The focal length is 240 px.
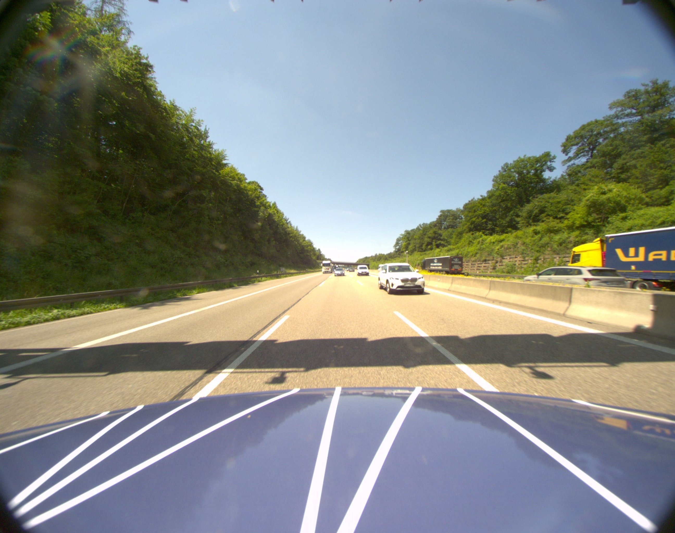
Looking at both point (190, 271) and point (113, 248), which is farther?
point (190, 271)

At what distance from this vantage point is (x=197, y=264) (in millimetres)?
24135

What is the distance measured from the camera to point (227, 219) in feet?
148

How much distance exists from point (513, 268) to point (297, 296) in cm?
4133

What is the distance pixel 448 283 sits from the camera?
1392 cm

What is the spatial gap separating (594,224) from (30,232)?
49.2 m

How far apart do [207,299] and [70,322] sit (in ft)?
18.0

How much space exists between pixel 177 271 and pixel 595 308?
2441 cm

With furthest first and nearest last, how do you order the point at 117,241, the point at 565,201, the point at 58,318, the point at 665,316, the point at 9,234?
the point at 565,201, the point at 117,241, the point at 9,234, the point at 58,318, the point at 665,316

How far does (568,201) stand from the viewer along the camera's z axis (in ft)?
180

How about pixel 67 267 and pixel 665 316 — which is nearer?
pixel 665 316

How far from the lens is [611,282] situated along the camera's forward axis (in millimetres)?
9554

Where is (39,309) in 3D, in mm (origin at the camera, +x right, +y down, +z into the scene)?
(-9926, 1325, 7869)

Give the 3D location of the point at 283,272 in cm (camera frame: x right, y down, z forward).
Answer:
(-1064, 68, 4570)

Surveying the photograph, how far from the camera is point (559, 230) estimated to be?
33843mm

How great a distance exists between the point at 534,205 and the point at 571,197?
687 centimetres

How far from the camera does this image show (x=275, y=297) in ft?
44.1

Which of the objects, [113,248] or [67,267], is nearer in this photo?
[67,267]

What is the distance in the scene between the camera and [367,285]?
19.4m

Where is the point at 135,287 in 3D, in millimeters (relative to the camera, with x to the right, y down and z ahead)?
(-12205, 1083, 14215)

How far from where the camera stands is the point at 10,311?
7192mm

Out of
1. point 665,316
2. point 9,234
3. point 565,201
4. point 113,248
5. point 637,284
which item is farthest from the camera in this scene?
point 565,201

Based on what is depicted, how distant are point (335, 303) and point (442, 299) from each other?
198 inches
